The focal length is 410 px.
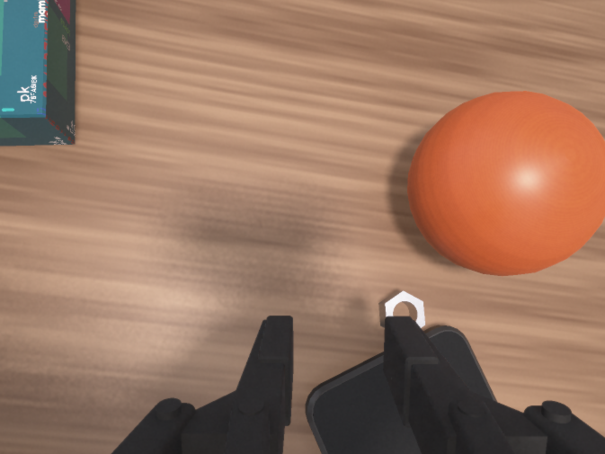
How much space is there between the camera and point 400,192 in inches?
7.27

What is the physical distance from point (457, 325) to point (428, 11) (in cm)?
14.9

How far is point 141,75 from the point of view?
0.177 m

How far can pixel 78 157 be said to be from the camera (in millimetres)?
167

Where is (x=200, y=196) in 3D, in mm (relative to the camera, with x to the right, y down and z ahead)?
(-42, -13, 171)

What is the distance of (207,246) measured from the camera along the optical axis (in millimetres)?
168

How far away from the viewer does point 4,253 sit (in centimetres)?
15.7

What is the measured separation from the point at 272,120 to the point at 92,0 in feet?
0.307

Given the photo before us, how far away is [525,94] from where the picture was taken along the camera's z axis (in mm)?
137

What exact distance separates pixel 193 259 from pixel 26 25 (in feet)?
0.335

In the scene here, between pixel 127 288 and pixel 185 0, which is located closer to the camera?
pixel 127 288

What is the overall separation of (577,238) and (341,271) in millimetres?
84

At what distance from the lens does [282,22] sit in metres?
0.191

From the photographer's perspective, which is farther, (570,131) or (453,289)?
(453,289)

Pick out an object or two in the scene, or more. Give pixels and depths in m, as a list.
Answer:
- nut (408,301): 0.168 m
- ball (511,182): 0.124 m

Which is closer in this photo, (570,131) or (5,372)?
(570,131)

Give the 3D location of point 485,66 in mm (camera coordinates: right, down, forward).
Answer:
(89, -78, 203)

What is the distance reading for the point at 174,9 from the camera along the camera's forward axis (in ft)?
0.603
